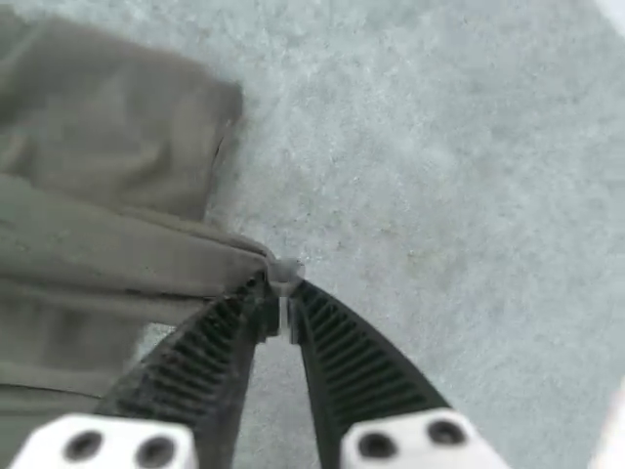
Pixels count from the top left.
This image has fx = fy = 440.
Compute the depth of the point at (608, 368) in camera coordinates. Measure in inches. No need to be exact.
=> 14
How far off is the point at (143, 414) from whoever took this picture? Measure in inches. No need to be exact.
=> 3
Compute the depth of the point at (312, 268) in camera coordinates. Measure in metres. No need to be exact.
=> 0.25
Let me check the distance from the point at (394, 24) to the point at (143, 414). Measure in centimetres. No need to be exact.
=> 24
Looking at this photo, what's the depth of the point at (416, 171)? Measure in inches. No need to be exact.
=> 11
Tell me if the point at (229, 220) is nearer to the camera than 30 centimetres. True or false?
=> true
